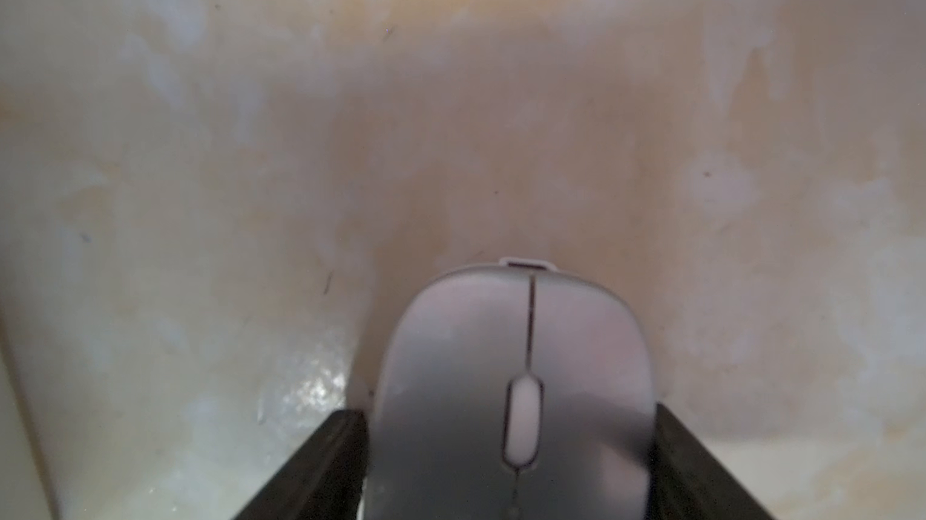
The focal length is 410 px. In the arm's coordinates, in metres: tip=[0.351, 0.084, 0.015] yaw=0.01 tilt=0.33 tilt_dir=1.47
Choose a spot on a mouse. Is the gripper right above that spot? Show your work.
Mouse: pixel (511, 404)
Spot straight below the gripper: (492, 441)
Offset right in the picture ≈ 0.002 m
Offset up in the picture ≈ 0.018 m
Picture right, in the arm's axes = (cos(yaw), sin(yaw)) = (cos(0.01), sin(0.01)) = (1.000, 0.010)
Picture up, in the arm's axes = (-sin(yaw), cos(yaw)) = (-0.010, 1.000)
Move = offset right · picture right + offset up · picture up = 0.002 · (1.000, 0.010) + 0.018 · (-0.010, 1.000) = (0.002, 0.018) m
Goal = tip + move = (0.351, 0.084) + (0.002, 0.018) = (0.353, 0.102) m
Distance to move = √(0.002² + 0.018²) = 0.018 m
Lined up (within 0.02 m)? 0.018 < 0.02, so yes
